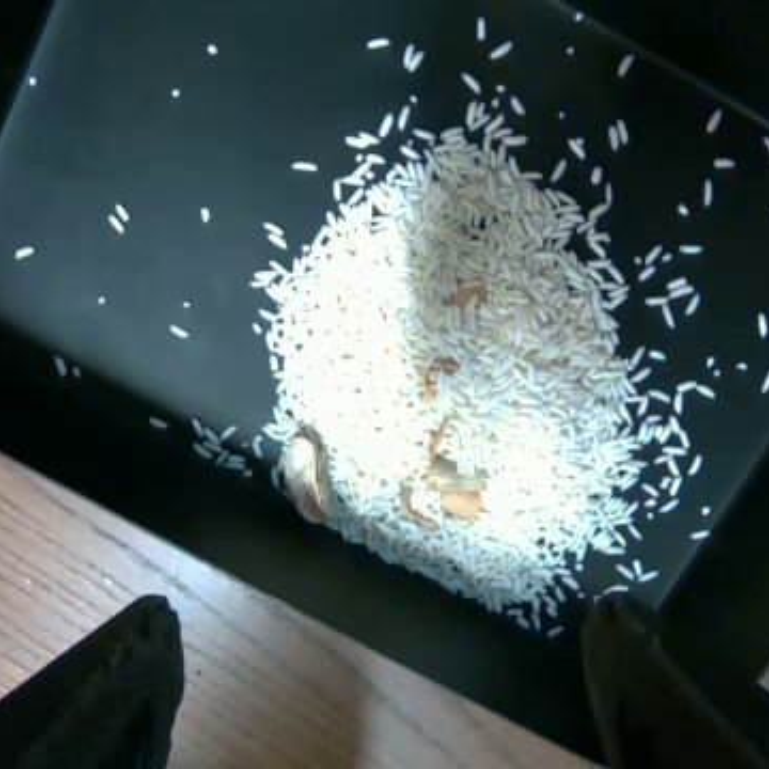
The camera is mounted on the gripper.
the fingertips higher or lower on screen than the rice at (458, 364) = lower
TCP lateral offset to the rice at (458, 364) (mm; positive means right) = 25
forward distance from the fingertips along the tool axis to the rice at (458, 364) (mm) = 117
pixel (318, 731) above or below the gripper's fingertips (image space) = below
